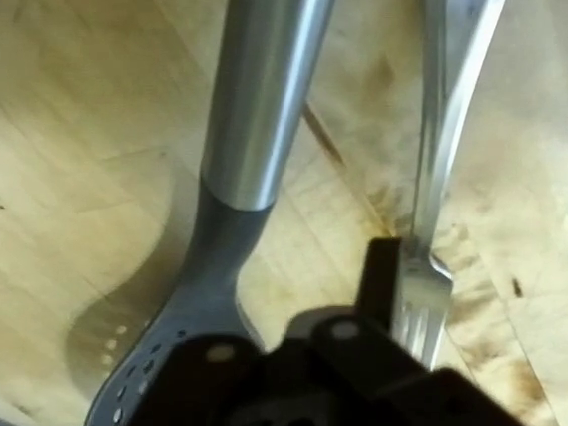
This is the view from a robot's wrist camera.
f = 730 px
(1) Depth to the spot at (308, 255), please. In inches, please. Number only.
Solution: 9.5
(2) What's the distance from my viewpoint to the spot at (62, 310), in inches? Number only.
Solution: 11.5
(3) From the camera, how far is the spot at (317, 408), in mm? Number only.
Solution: 116
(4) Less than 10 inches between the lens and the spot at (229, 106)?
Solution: Yes
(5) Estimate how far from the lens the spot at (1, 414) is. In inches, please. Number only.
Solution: 14.5
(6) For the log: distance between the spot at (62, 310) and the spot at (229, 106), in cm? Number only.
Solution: 15.4
